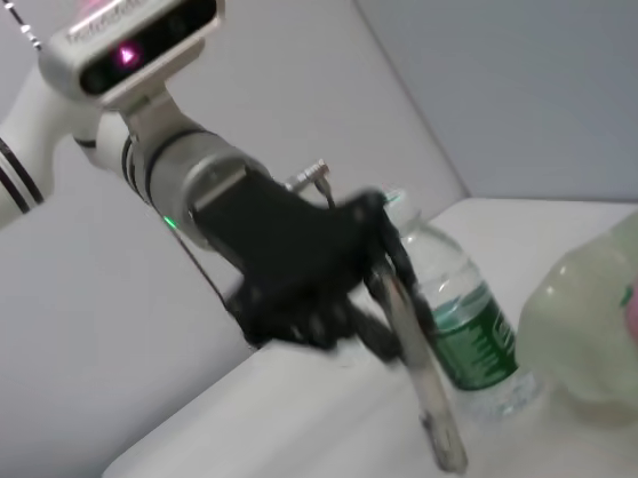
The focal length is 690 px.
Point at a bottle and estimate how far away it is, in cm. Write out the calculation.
Pixel: (473, 345)
Endpoints: (397, 190), (507, 414)
Size in pixels = √((507 − 397)² + (414 − 190)²) = 250 px
Actual size ≈ 18.0 cm
Distance = focal length × actual size / size in pixels = 690 × 18.0 / 250 = 49.7 cm
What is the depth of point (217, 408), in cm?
80.9
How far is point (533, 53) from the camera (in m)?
0.650
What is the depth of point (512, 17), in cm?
64.3
